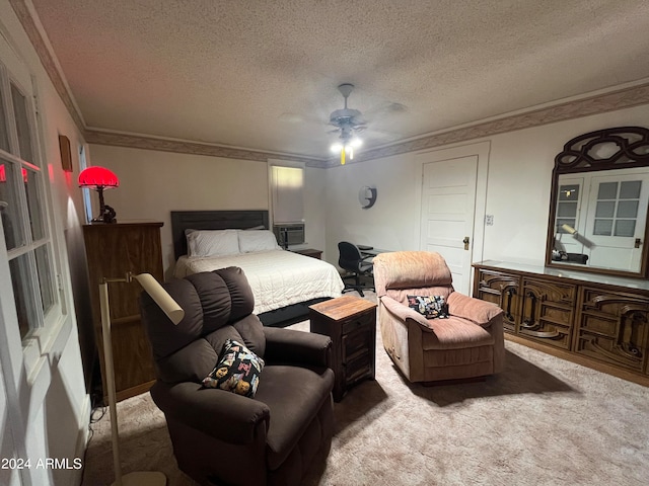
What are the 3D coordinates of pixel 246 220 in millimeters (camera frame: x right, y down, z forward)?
(-1277, -376, 4645)

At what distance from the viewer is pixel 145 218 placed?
3891 millimetres

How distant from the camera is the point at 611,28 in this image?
5.25 ft

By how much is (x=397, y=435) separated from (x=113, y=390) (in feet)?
5.07

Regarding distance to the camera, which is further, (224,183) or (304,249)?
(304,249)

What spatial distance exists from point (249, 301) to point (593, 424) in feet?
7.60

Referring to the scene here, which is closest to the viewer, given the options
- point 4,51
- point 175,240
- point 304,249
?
point 4,51

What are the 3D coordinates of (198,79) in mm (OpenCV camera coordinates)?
(-964, -1251, 2154)

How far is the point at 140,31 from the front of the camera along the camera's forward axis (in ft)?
5.19

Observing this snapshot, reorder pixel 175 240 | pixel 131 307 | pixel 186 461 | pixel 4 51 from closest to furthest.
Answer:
pixel 4 51 < pixel 186 461 < pixel 131 307 < pixel 175 240

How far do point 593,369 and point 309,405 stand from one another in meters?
2.54

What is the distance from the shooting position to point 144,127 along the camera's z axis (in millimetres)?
3426

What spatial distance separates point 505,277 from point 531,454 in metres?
1.64

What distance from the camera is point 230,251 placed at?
400 cm

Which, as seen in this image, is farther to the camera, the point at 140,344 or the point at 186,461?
the point at 140,344

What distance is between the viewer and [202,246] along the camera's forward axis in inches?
152

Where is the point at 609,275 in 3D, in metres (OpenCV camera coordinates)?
(2.53, 0.29, 2.50)

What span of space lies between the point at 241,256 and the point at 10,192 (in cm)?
272

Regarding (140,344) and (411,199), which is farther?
(411,199)

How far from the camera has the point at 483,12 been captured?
1.45 m

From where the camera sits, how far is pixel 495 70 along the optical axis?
206 cm

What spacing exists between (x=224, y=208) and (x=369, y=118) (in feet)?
8.63

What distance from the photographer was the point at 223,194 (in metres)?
4.44
